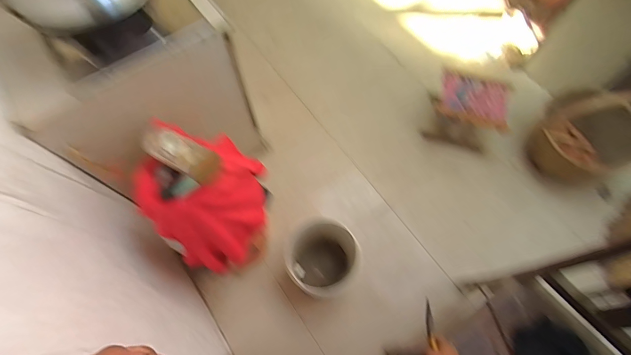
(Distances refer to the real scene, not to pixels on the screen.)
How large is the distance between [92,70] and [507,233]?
1.724 metres

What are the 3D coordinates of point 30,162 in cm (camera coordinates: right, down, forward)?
(-66.5, -3.5, 75.2)

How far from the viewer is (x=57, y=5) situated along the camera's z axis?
29.09 inches

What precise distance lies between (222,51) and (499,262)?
1441 mm

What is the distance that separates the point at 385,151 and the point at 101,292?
1344 millimetres

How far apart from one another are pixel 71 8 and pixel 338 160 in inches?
44.63

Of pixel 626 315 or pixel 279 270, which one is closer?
pixel 626 315

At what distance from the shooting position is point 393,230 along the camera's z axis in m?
1.492

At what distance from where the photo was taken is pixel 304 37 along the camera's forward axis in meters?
2.068

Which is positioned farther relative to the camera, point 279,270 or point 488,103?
point 488,103

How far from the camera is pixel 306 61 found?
2026 millimetres

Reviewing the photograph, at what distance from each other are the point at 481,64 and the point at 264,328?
73.40 inches

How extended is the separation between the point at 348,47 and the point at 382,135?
24.20 inches

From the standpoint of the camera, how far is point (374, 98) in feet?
6.118

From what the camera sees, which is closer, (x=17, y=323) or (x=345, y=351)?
(x=17, y=323)

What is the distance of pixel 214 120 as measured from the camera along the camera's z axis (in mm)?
1131

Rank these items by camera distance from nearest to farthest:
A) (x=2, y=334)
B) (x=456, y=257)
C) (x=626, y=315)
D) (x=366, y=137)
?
(x=2, y=334)
(x=626, y=315)
(x=456, y=257)
(x=366, y=137)

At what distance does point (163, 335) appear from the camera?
0.842 metres

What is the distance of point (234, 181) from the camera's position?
0.893 metres

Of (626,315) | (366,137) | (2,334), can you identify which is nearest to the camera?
(2,334)

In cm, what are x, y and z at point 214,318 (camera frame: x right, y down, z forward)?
(-41.0, 57.6, 131.3)

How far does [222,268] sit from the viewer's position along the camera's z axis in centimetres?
101.1

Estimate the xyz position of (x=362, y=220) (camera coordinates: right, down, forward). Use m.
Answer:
(0.220, 0.198, 1.496)
